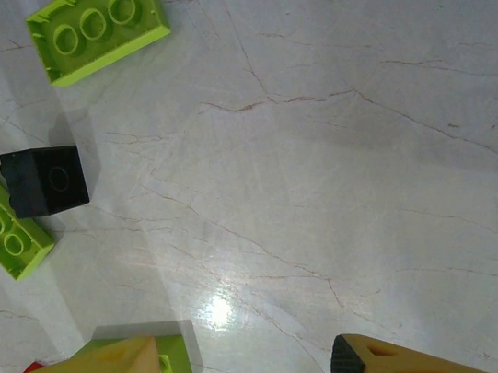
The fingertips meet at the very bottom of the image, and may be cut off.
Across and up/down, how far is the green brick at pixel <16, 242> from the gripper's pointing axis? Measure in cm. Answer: Left: 13.2 centimeters; down: 3.2 centimeters
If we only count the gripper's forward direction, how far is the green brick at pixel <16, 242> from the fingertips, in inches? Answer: 4.4 inches
